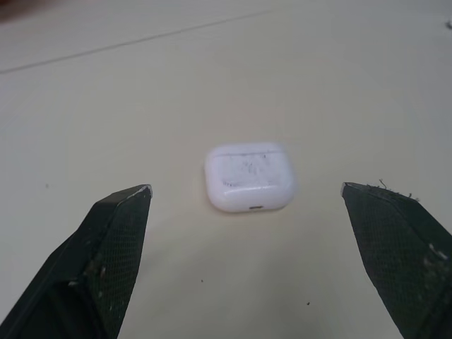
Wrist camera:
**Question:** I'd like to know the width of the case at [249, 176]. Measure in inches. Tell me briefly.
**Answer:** About 2.0 in across.

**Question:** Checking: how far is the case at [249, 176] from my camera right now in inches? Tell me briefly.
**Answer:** Approximately 6.1 in.

